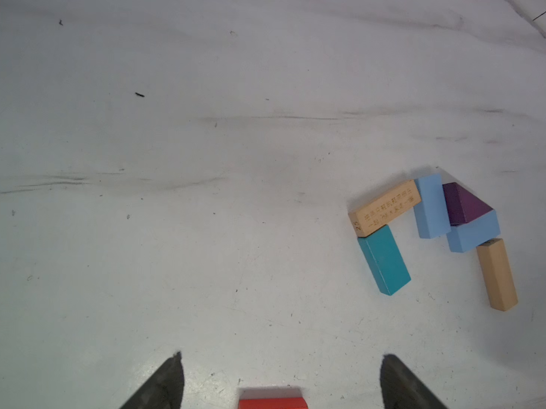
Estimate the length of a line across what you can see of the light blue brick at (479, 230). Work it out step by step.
True size ≈ 5.6 cm
Endpoints: (448, 243), (498, 223)
Size in pixels = √((498 − 448)² + (243 − 223)²) = 54 px
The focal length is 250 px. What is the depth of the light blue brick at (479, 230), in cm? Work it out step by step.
Distance = focal length × true size / size in pixels = 250 × 5.6 / 54 = 25.9 cm
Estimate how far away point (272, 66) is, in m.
0.213
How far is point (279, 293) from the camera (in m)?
0.178
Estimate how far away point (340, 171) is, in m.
0.228
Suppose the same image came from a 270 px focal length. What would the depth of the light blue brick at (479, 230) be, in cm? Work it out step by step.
Distance = focal length × true size / size in pixels = 270 × 5.6 / 54 = 28.0 cm
